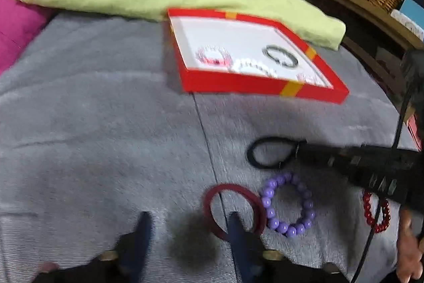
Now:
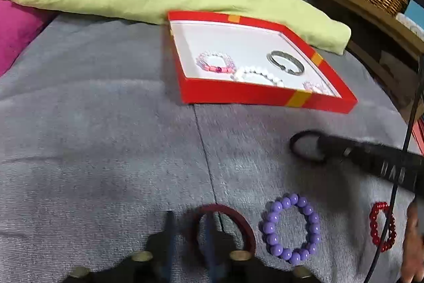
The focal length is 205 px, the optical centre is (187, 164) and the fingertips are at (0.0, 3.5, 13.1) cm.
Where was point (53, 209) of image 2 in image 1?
[63, 188]
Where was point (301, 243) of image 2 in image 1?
[296, 218]
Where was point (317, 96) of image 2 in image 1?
[309, 86]
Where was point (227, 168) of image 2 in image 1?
[226, 149]
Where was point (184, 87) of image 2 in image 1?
[184, 77]
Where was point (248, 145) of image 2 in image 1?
[244, 129]
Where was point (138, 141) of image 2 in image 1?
[143, 125]
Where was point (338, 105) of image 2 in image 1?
[330, 95]
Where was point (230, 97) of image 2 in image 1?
[227, 86]
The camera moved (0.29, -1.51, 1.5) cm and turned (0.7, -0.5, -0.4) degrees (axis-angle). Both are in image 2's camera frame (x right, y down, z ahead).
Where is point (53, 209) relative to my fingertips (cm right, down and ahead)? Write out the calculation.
Same point in image 1: (63, 188)
Lens distortion: too large to triangulate
Estimated depth ≈ 13.3 cm
Right of the camera ≈ -10.5 cm
Down from the camera ≈ 3.5 cm
From the fingertips = (right, down, depth) − fingertips = (-10.5, 3.5, 13.3) − (0.0, 3.5, 13.1) = (-10.5, 0.0, 0.2) cm
Between the fingers? no
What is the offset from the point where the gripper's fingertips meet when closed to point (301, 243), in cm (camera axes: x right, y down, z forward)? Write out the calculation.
Same point in image 1: (296, 218)
Lens distortion: too large to triangulate
Estimated depth ≈ 13.9 cm
Right of the camera ≈ 9.2 cm
Down from the camera ≈ 6.4 cm
From the fingertips = (right, down, depth) − fingertips = (9.2, 6.4, 13.9) − (0.0, 3.5, 13.1) = (9.2, 2.9, 0.8) cm
Between the fingers? no
